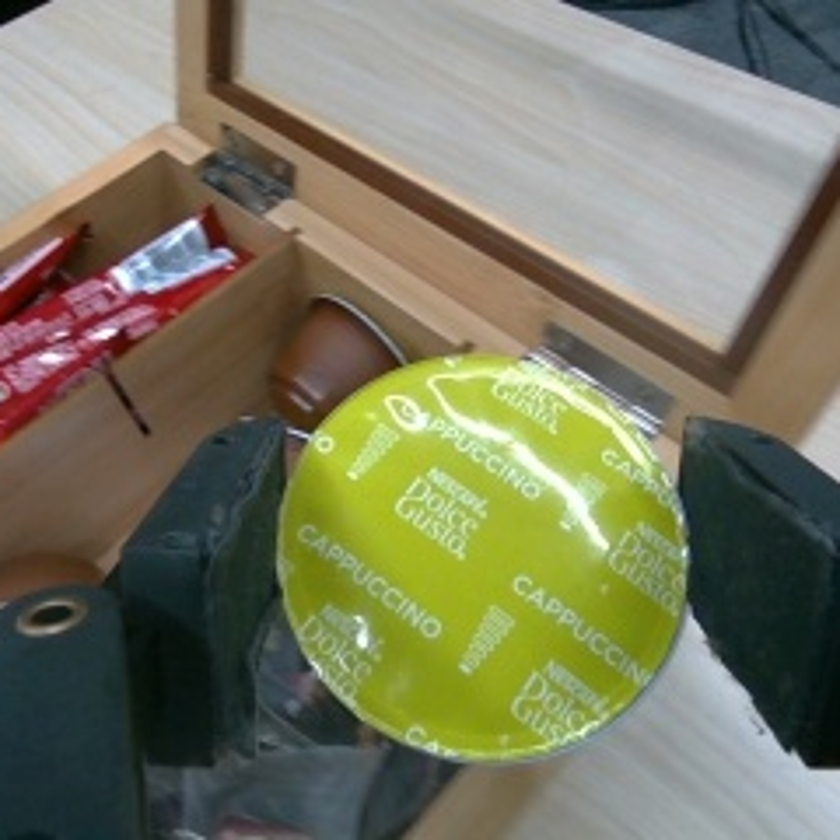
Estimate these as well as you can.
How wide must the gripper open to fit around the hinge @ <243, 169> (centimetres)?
About 2 centimetres.
